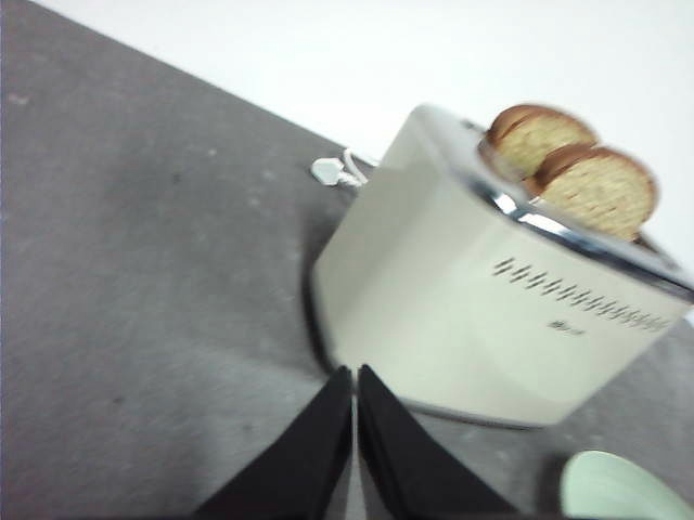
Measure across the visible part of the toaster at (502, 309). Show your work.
True size ≈ 25.1 cm
Opposite edges: (349, 208), (608, 380)
Apparent size = √((608 - 349)² + (380 - 208)²) = 311 px
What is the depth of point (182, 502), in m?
0.25
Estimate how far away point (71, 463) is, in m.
0.23
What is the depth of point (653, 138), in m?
0.89
